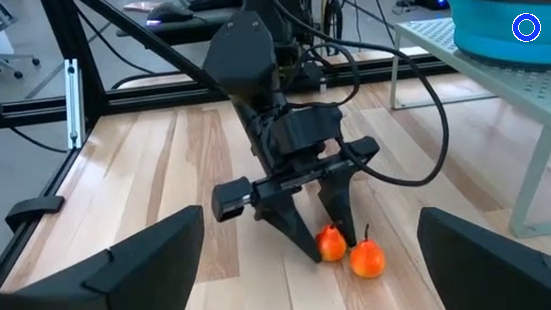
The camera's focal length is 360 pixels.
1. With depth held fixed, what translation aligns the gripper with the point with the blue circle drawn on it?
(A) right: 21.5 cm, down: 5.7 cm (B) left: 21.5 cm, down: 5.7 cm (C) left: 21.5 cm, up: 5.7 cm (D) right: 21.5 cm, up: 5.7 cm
D
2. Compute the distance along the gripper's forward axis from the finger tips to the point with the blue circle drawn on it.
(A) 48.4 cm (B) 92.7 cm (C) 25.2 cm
C
